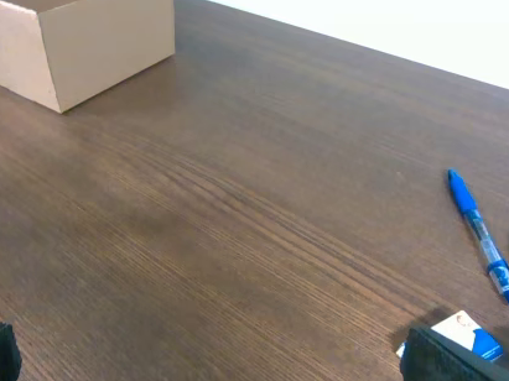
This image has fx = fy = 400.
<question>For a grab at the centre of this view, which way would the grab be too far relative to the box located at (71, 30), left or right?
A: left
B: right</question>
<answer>B</answer>
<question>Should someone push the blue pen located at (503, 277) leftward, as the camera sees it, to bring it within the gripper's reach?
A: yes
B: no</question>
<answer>A</answer>
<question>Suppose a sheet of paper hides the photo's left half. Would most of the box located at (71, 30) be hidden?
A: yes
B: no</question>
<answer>A</answer>
